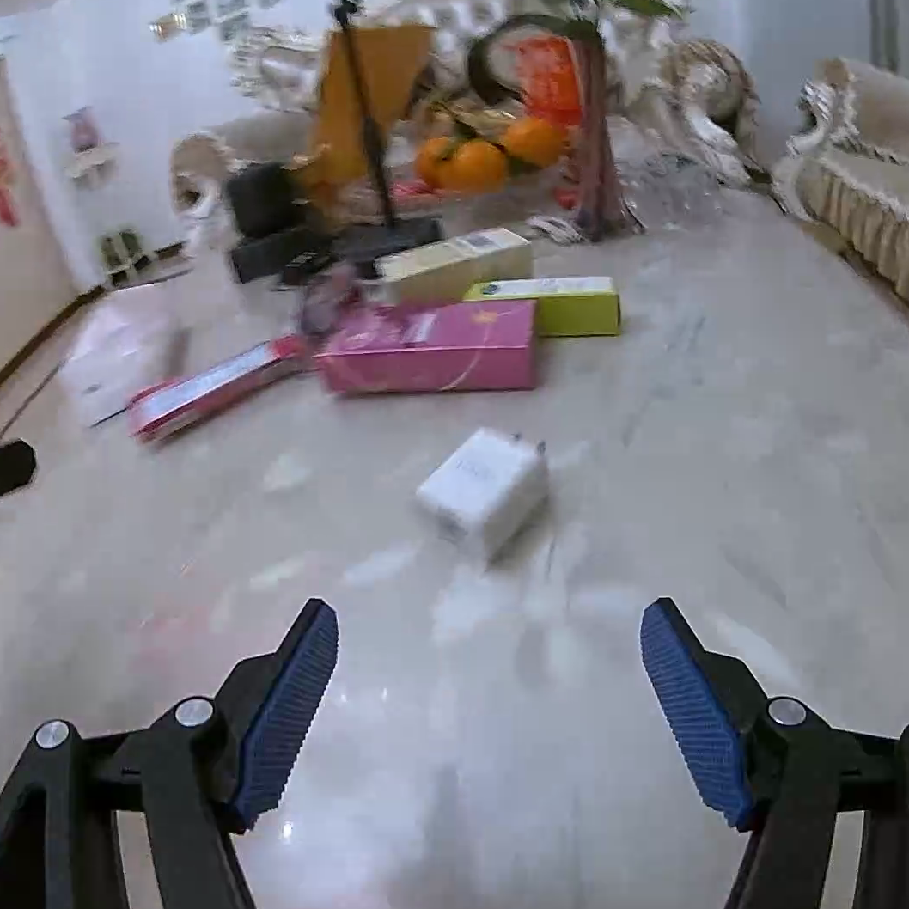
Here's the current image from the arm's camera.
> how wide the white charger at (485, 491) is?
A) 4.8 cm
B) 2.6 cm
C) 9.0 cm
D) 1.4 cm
A
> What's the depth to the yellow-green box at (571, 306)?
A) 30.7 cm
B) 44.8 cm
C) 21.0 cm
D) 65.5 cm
A
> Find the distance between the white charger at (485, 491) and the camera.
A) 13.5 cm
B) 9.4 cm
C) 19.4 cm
C
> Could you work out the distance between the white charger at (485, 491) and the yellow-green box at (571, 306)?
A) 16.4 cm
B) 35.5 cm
A
